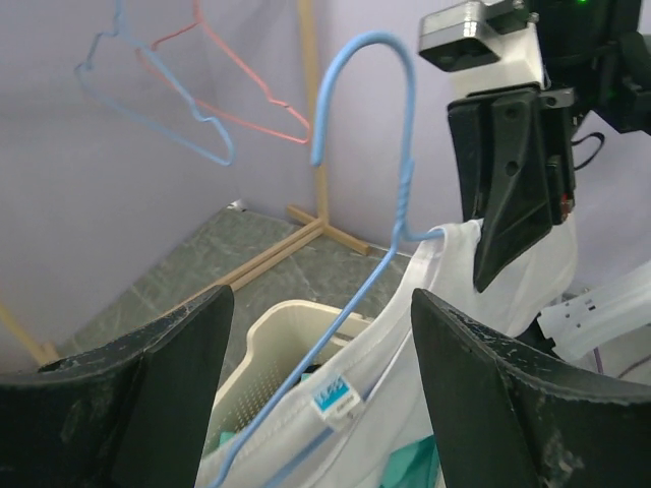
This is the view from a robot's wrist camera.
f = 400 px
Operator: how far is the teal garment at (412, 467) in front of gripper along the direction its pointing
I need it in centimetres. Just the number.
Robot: 1.5
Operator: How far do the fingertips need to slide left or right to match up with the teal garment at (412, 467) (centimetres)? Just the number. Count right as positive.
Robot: 9.6
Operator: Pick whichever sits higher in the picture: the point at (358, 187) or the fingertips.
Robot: the point at (358, 187)
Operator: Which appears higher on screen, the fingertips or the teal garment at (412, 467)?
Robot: the fingertips
